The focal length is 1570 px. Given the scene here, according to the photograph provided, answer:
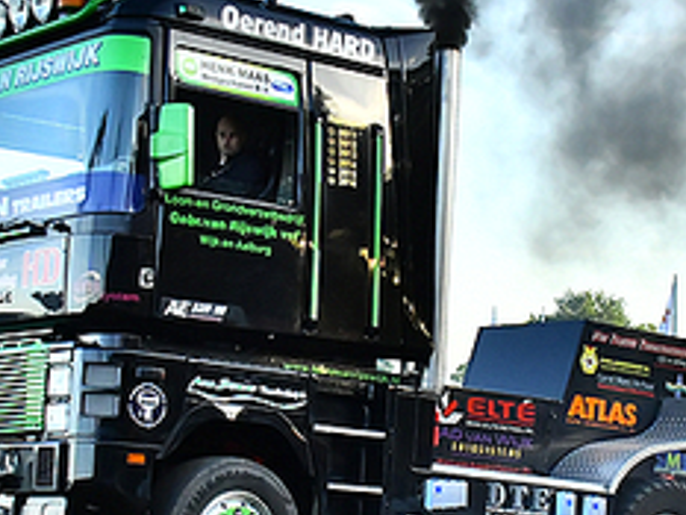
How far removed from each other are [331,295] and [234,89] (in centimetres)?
130

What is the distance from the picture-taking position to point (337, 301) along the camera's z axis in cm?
919

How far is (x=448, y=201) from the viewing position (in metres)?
9.63

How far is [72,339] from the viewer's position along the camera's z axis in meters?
8.43

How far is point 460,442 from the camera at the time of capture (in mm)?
9698

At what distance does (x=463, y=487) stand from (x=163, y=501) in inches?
82.8

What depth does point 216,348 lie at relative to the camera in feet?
28.8

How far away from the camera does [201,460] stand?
28.2 ft

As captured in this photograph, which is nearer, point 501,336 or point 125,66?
point 125,66

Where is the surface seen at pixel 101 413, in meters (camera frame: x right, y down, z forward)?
(-1.25, 0.81, 8.16)

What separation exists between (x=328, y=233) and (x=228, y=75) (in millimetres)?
1080

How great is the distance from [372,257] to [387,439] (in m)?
1.09

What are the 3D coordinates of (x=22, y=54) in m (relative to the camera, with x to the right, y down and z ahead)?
(-1.84, -1.16, 9.20)

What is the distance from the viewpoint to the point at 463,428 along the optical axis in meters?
9.74

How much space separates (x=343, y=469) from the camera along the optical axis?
9.24 meters

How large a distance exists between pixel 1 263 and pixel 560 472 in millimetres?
3890

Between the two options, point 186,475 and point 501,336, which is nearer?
point 186,475

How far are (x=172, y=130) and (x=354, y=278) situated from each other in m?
1.51

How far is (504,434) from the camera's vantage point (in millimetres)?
10027

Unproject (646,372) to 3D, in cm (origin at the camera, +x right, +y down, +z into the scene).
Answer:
(214, 81, 1103)

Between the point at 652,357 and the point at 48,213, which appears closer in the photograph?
the point at 48,213
